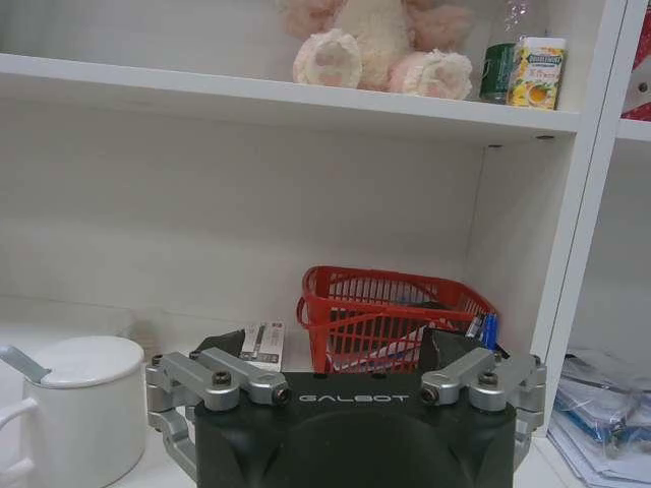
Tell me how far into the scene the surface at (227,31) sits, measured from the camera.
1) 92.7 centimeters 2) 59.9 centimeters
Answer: 2
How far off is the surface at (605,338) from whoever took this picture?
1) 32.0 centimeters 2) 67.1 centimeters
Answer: 2
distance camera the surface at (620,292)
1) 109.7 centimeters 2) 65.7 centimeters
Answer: 2
